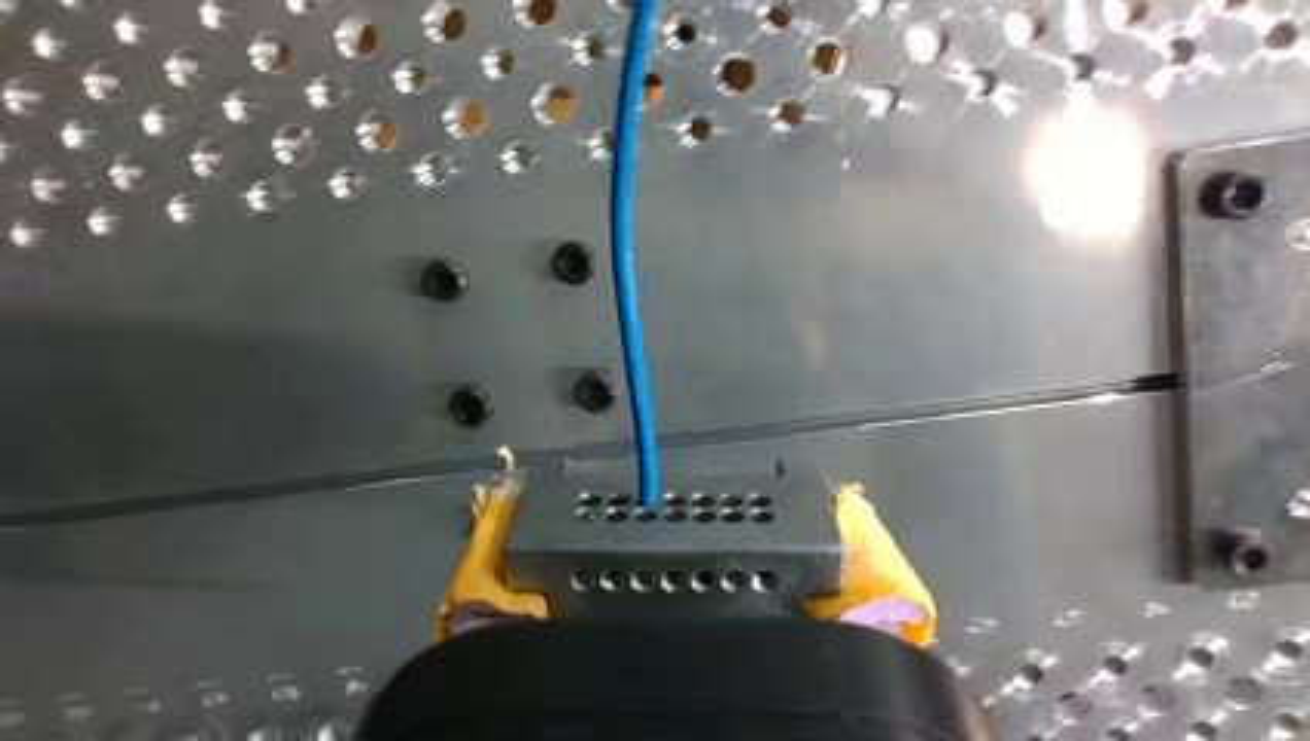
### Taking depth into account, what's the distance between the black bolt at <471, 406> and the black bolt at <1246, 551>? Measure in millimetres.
The distance is about 180mm.

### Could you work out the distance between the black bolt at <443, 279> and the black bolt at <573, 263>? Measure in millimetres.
Just about 30mm.

